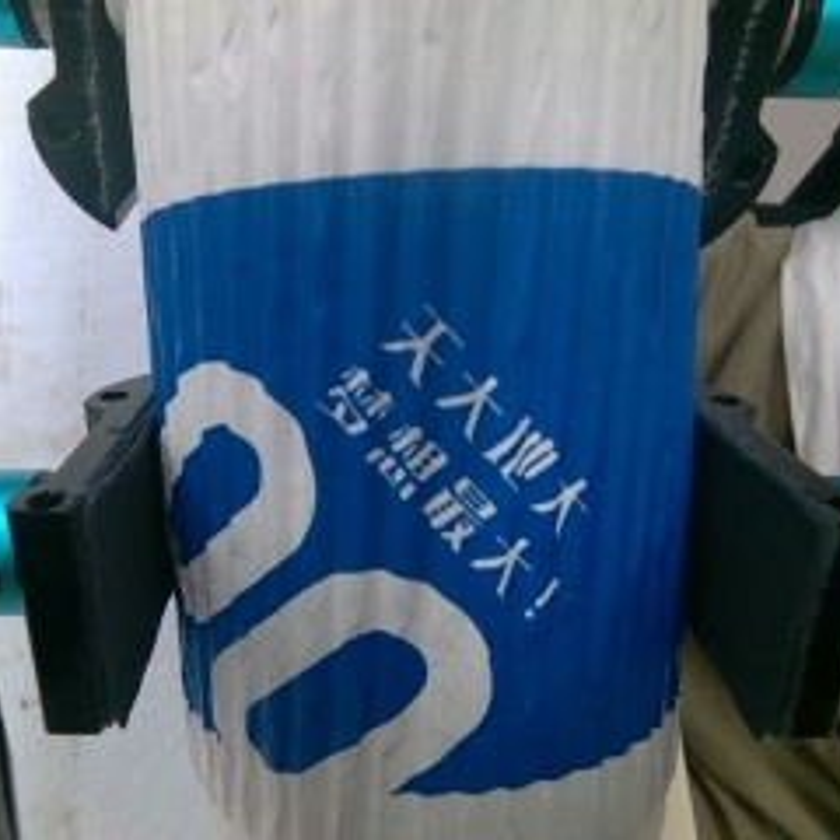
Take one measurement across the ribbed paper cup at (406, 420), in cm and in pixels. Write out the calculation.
True size ≈ 5.4 cm
Opposite edges: (162, 420), (691, 420)
Size in the image = 691 - 162 = 529 px
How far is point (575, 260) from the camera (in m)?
0.063
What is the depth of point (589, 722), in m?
0.074
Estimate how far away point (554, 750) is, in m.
0.073
